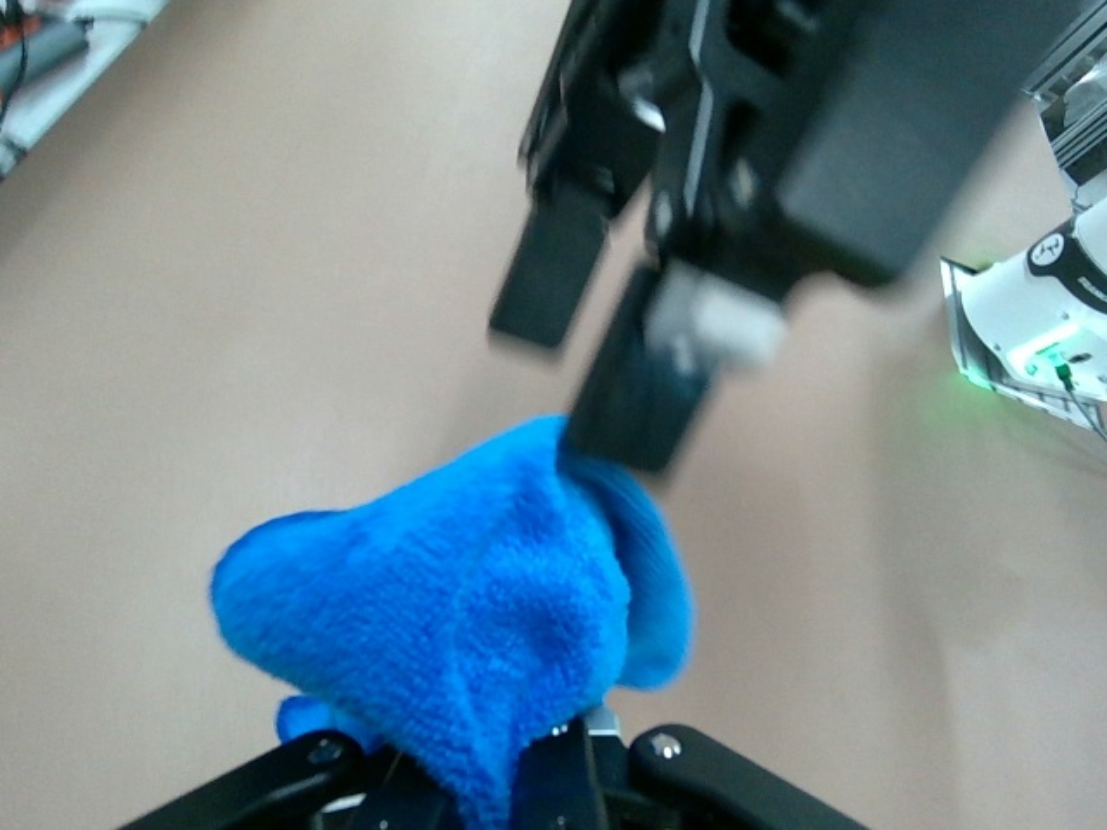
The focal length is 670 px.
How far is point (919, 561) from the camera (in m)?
0.66
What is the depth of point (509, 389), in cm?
58.7
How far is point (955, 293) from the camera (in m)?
0.88
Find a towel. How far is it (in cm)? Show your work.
Location: (459, 632)
Edges: (406, 484), (515, 766)
Size in the image = sqrt((515 - 406)^2 + (766 - 484)^2) = 302 px
Physical size ≈ 4.9 cm
Distance = focal length * physical size / size in the image = 670 * 4.9 / 302 = 10.9 cm
